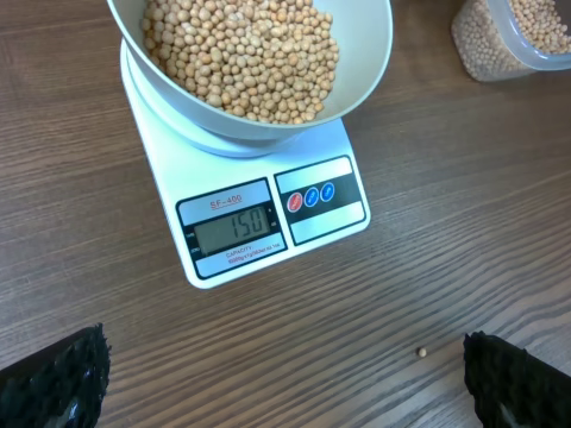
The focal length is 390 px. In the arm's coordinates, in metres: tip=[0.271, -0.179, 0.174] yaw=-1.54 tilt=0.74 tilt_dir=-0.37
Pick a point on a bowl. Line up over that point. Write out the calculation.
Bowl: pixel (362, 24)
Spot straight below the gripper: (204, 318)
Gap right in the picture ≈ 0.085 m
Gap up in the picture ≈ 0.195 m
Picture right, in the arm's axes = (cos(yaw), sin(yaw)) = (cos(-1.54), sin(-1.54)) = (0.031, -1.000)
Picture up, in the arm's axes = (-sin(yaw), cos(yaw)) = (1.000, 0.031)
Move = gap right × picture right + gap up × picture up = 0.085 × (0.031, -1.000) + 0.195 × (1.000, 0.031) = (0.198, -0.079) m
Goal = tip + move = (0.271, -0.179) + (0.198, -0.079) = (0.469, -0.258) m
Length of the move = √(0.198² + (-0.079)²) = 0.213 m
Lined up before the move (within 0.02 m)? 0.213 ≥ 0.02, so no
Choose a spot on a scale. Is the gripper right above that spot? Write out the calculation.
Scale: pixel (264, 200)
Spot straight below the gripper: (204, 318)
Gap right in the picture ≈ 0.037 m
Gap up in the picture ≈ 0.083 m
Picture right, in the arm's axes = (cos(yaw), sin(yaw)) = (cos(-1.54), sin(-1.54)) = (0.031, -1.000)
Picture up, in the arm's axes = (-sin(yaw), cos(yaw)) = (1.000, 0.031)
Move = gap right × picture right + gap up × picture up = 0.037 × (0.031, -1.000) + 0.083 × (1.000, 0.031) = (0.084, -0.034) m
Goal = tip + move = (0.271, -0.179) + (0.084, -0.034) = (0.355, -0.213) m
Length of the move = √(0.084² + (-0.034)²) = 0.091 m
Lined up (within 0.02 m)? 0.091 ≥ 0.02, so no
